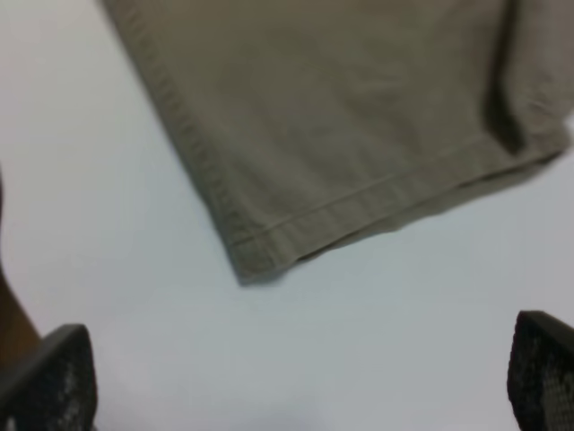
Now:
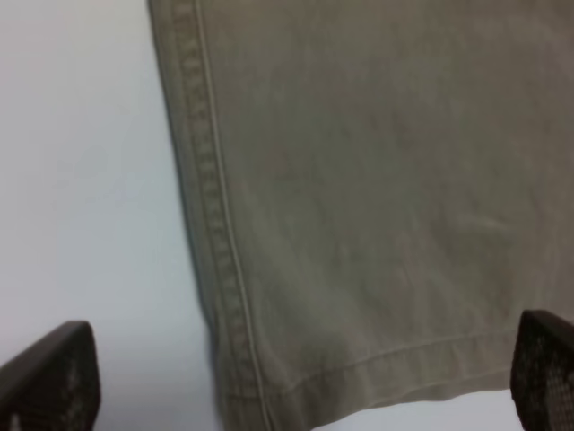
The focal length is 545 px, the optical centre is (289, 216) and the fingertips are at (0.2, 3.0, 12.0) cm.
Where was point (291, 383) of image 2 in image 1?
[272, 224]
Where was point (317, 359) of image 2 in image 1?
[286, 207]
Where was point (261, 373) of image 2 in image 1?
[247, 219]
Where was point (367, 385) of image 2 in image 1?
[331, 223]
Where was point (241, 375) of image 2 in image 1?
[234, 224]
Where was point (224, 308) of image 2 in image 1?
[210, 181]
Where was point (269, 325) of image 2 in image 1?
[243, 187]
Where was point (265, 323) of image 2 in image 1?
[240, 186]
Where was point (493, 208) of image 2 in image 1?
[380, 71]
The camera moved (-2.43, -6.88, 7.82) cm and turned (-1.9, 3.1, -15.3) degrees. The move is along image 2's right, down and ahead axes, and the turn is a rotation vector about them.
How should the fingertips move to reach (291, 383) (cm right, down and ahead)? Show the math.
Match in image 1: (272, 224)
Lens distortion: small
With the camera's turn undone = (272, 224) rotated by (1.9, -3.1, 15.3) degrees = (244, 197)
Parallax in y = 197 − 383 = -186 px
Pixels from centre = 197 − 216 = -19 px
Depth = (focal length × move down − pixels from centre × move ahead) ÷ parallax = (545 × (-6.88) − (-19) × 7.82) ÷ (-186) = (-3749.6 − (-148.58)) ÷ (-186) = -3601.02 ÷ (-186) = 19.4 cm
Right of the camera = (x − centre x) × depth ÷ focal length = (291 − 289) × 19.4 ÷ 545 = 0.1 cm
Down from the camera = (y − centre y) × depth ÷ focal length = (383 − 216) × 19.4 ÷ 545 = 5.9 cm
From the fingertips = (right, down, depth) − fingertips = (0.1, 5.9, 19.4) − (0.2, 3.0, 12.0) = (-0.1, 2.9, 7.4) cm
Between the fingers? no
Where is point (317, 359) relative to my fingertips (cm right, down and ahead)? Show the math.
Match in image 1: (286, 207)
Lens distortion: small
With the camera's turn undone = (286, 207) rotated by (1.9, -3.1, 15.3) degrees = (262, 185)
Parallax in y = 185 − 359 = -174 px
Pixels from centre = 185 − 216 = -31 px
Depth = (focal length × move down − pixels from centre × move ahead) ÷ parallax = (545 × (-6.88) − (-31) × 7.82) ÷ (-174) = (-3749.6 − (-242.42)) ÷ (-174) = -3507.18 ÷ (-174) = 20.2 cm
Right of the camera = (x − centre x) × depth ÷ focal length = (317 − 289) × 20.2 ÷ 545 = 1.0 cm
Down from the camera = (y − centre y) × depth ÷ focal length = (359 − 216) × 20.2 ÷ 545 = 5.3 cm
From the fingertips = (right, down, depth) − fingertips = (1.0, 5.3, 20.2) − (0.2, 3.0, 12.0) = (0.8, 2.3, 8.2) cm
Between the fingers? no
